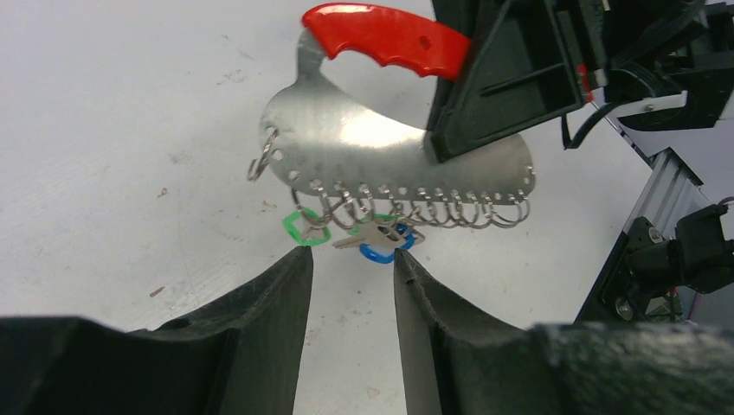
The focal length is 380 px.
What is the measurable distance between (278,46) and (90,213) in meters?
0.279

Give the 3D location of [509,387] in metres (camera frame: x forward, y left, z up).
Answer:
(0.038, -0.015, -0.018)

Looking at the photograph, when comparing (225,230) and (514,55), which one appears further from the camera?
(225,230)

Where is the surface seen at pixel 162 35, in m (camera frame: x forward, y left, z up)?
(0.404, 0.221, 0.192)

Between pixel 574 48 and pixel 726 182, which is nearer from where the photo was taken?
pixel 574 48

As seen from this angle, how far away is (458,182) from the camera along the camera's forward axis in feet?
0.582

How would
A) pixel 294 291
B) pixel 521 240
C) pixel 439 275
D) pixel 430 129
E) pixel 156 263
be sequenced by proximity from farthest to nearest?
pixel 521 240 > pixel 439 275 > pixel 156 263 > pixel 430 129 > pixel 294 291

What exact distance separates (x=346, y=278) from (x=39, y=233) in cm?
26.5

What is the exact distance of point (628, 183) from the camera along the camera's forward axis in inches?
24.51

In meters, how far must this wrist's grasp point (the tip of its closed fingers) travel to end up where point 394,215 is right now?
0.031

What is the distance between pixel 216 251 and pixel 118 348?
0.328 m

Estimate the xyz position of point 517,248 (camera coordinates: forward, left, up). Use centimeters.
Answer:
(48.2, -19.7, -4.7)

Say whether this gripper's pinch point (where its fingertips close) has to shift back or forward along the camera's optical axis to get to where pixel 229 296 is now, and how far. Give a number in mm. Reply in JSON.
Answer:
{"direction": "back", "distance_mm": 56}

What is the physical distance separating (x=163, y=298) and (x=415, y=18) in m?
0.294

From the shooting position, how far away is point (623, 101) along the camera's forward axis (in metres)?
0.256

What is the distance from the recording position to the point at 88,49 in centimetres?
37.0

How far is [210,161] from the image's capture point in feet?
1.233

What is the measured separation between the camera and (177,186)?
0.355m

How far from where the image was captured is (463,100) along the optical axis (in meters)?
0.169

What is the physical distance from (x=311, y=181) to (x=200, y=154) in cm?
27.7

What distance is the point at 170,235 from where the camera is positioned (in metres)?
0.338

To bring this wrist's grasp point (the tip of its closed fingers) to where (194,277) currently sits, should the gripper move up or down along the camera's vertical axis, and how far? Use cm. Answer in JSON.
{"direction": "down", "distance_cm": 4.1}

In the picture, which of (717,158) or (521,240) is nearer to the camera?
(521,240)

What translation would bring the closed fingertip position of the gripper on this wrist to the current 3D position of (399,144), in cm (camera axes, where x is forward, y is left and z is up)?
(1.3, -2.0, 4.6)

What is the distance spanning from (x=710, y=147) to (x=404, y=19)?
767 millimetres

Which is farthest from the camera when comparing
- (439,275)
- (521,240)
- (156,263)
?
(521,240)

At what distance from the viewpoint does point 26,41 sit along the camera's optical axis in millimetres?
350
